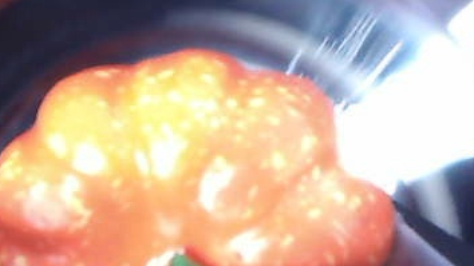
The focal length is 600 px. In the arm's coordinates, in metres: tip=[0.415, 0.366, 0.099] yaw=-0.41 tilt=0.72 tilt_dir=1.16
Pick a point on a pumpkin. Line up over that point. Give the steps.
Pumpkin: at (186, 201)
Where the gripper would land: (182, 209)
Error right in the picture: about 0.000 m
Error up in the picture: about -0.003 m
Picture right, in the arm's axes = (cos(yaw), sin(yaw)) = (cos(-0.41), sin(-0.41)) = (0.917, -0.399)
Picture up, in the arm's axes = (-sin(yaw), cos(yaw)) = (0.399, 0.917)
Move = error right * picture right + error up * picture up = 0.000 * (0.917, -0.399) + (-0.003) * (0.399, 0.917) = (-0.001, -0.003) m
Goal = tip + move = (0.415, 0.366) + (-0.001, -0.003) = (0.414, 0.363) m
Distance to move = sqrt((-0.001)^2 + (-0.003)^2) = 0.003 m
Lined up before the move (within 0.02 m)? 0.003 < 0.02, so yes
